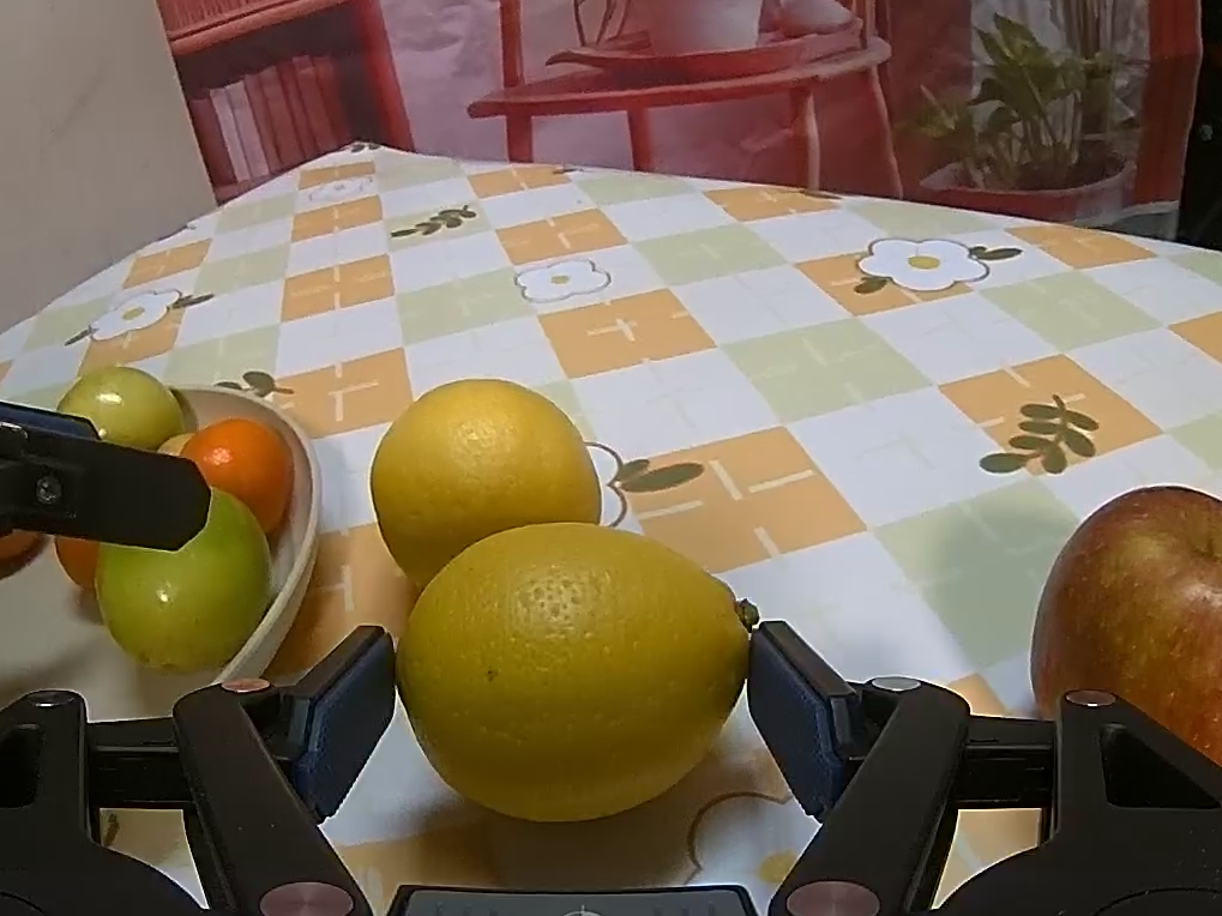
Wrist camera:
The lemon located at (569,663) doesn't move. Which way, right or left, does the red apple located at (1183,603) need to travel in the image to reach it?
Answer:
Left.
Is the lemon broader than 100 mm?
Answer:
Nope.
